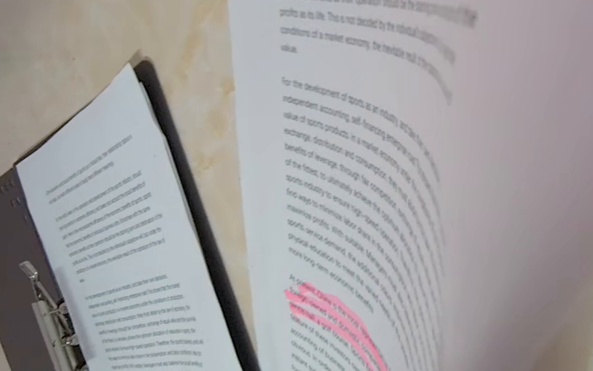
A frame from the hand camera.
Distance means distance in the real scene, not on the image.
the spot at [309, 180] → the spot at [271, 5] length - 68 mm
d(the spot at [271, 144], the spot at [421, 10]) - 96 mm
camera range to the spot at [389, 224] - 182 mm
